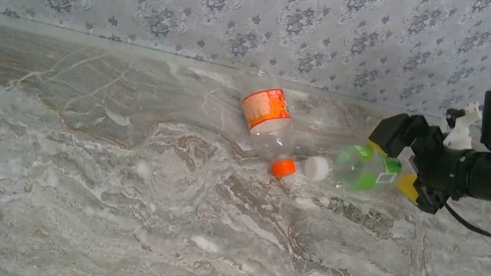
Looking at the bottle at 263,97, how wide is it (metres)? ~0.06 m
distance from camera to the bottle at 263,97 (metres)? ~0.44 m
Compute the real length of the bottle at 263,97. [metres] ~0.14 m
